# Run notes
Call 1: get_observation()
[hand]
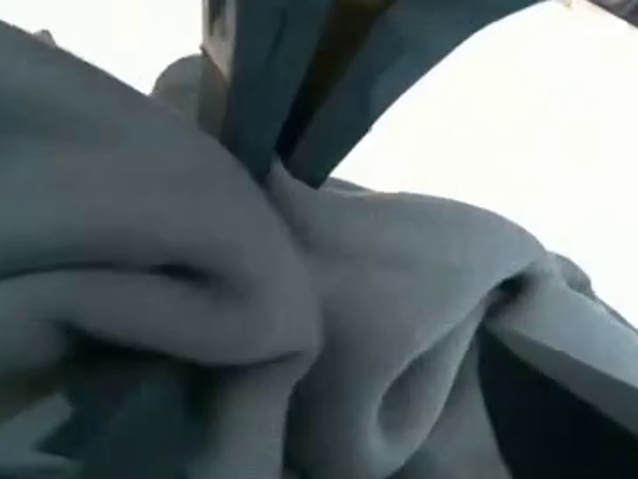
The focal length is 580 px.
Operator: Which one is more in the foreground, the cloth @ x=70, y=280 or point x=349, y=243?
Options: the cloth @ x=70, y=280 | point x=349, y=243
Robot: the cloth @ x=70, y=280
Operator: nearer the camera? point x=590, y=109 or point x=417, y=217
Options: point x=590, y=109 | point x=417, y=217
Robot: point x=417, y=217
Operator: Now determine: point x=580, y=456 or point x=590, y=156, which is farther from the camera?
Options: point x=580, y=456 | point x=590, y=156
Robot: point x=590, y=156
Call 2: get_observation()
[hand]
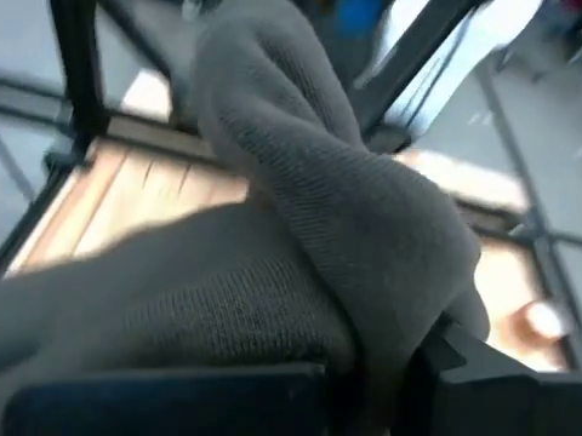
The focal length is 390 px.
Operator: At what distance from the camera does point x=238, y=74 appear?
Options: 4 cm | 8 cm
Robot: 8 cm
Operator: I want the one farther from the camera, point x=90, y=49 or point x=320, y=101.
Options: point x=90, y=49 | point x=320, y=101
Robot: point x=90, y=49
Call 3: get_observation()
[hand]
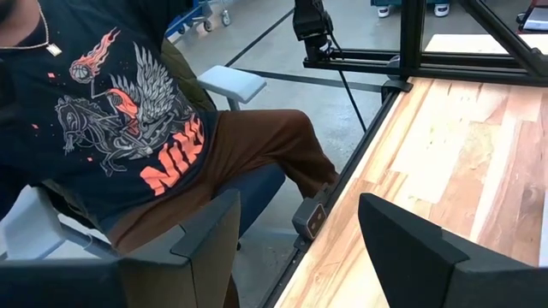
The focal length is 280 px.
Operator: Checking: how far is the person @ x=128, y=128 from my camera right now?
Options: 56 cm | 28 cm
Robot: 56 cm
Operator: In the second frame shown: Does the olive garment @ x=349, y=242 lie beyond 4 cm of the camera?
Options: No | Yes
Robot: Yes
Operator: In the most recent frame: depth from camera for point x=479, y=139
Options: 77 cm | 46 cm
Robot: 46 cm
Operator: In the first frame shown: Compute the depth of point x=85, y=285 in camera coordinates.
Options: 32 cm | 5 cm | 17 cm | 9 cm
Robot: 9 cm
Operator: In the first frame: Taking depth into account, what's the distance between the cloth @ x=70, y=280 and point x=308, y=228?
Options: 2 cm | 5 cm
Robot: 5 cm
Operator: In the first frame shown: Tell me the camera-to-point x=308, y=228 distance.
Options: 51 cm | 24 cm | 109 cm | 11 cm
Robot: 11 cm
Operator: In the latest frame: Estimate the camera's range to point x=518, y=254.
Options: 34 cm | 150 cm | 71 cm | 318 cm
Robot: 34 cm
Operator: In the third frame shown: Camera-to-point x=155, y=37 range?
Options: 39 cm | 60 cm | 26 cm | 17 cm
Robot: 60 cm
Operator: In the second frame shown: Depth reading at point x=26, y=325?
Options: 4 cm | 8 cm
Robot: 8 cm
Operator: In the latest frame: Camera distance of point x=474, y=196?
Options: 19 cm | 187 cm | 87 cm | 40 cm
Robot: 40 cm
